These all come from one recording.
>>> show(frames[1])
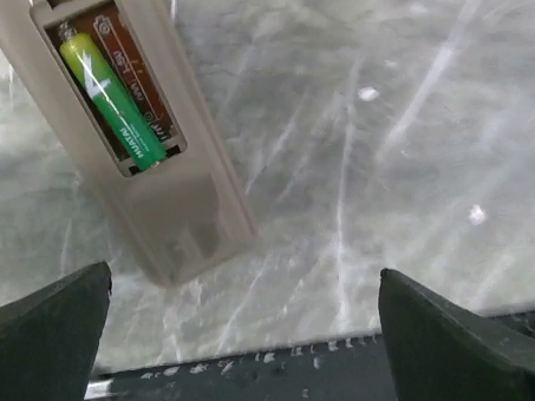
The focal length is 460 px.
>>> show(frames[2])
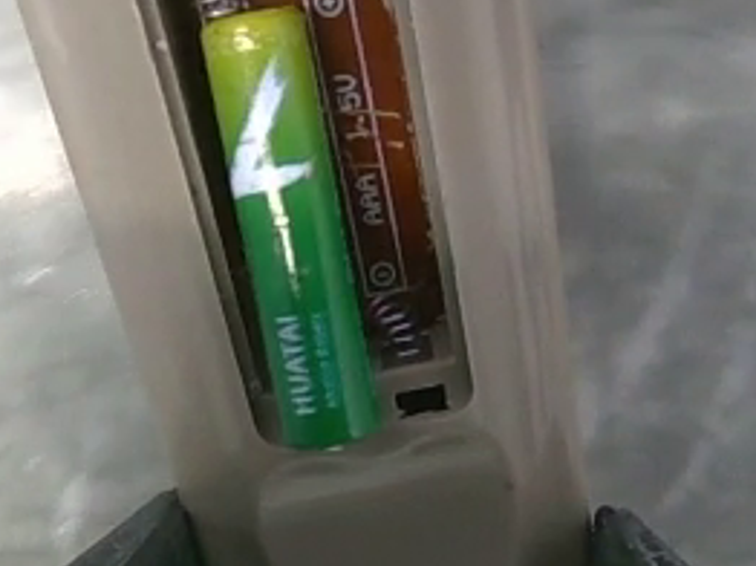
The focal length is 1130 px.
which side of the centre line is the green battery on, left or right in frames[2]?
left
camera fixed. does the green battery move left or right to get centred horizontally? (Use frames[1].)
right
